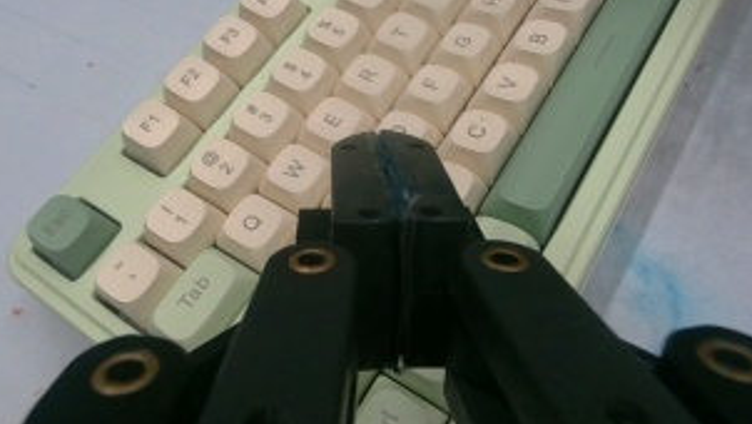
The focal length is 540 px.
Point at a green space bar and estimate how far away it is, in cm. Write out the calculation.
Location: (529, 195)
Opposite edges: (570, 60), (625, 90)
Span in pixels = √((625 − 570)² + (90 − 60)²) = 63 px
True span ≈ 1.7 cm
Depth = focal length × true span ÷ span in pixels = 540 × 1.7 ÷ 63 = 14.6 cm
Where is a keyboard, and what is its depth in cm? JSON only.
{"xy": [494, 33], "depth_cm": 16.3}
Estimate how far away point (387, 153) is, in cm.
10.0
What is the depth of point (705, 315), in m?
0.14
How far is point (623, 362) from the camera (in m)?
0.06
